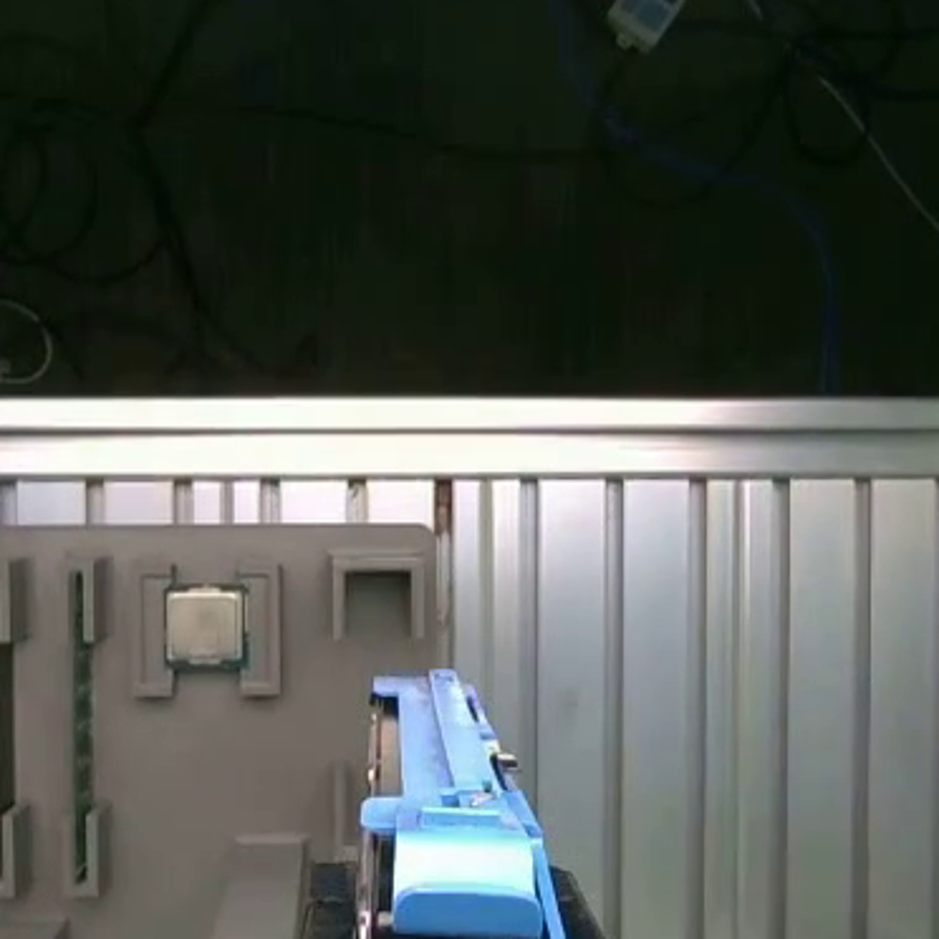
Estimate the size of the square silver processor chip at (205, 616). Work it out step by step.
Real size ≈ 3.6 cm
Edge pixels: (205, 586), (205, 667)
Size in the image = 667 − 586 = 81 px
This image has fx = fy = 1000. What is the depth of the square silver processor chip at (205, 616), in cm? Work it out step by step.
Depth = focal length × real size ÷ size in the image = 1000 × 3.6 ÷ 81 = 44.4 cm
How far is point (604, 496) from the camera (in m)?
0.466
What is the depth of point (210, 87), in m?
1.265
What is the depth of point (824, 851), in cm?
47.3
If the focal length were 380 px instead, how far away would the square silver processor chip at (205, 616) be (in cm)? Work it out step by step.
Depth = focal length × real size ÷ size in the image = 380 × 3.6 ÷ 81 = 16.9 cm
